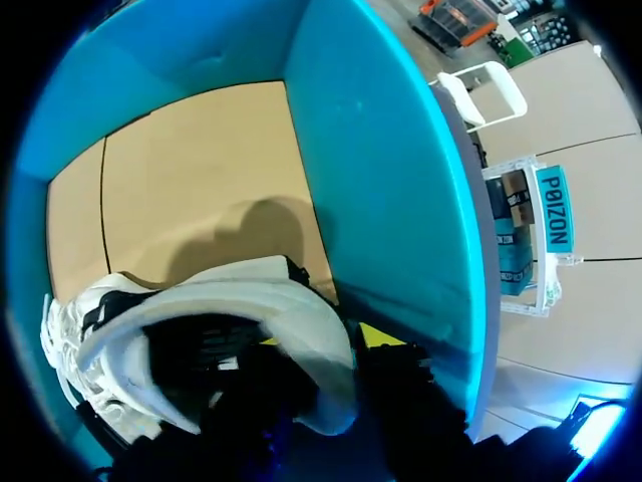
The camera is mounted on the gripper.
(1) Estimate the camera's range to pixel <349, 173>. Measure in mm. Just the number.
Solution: 113
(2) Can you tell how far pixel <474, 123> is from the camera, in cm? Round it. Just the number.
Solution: 92
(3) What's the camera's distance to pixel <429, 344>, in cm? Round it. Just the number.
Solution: 9
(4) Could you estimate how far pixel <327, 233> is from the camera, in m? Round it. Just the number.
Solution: 0.17
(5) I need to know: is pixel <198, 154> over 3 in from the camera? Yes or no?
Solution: yes
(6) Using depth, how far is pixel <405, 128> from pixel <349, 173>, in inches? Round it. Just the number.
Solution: 2
